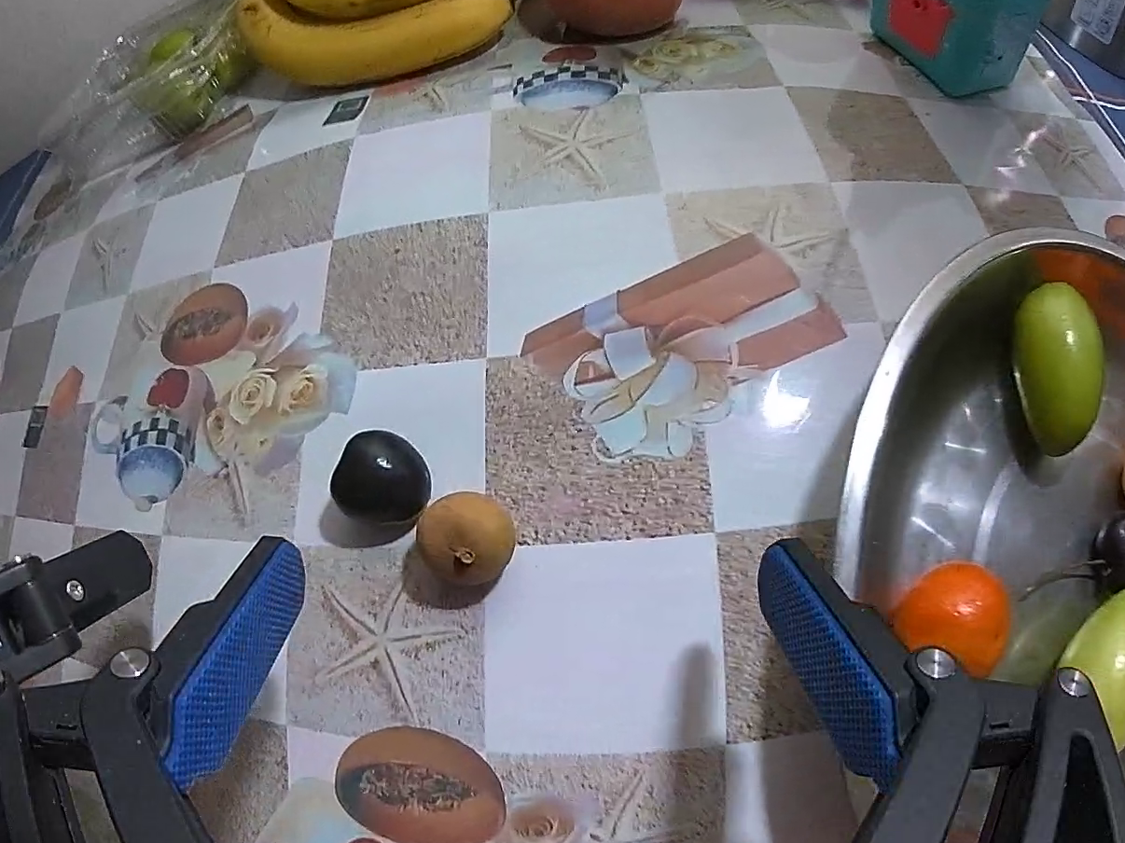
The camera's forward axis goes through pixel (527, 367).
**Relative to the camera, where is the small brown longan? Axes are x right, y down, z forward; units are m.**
-0.016, 0.040, 0.142

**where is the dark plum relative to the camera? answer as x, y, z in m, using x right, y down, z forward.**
-0.041, 0.026, 0.156

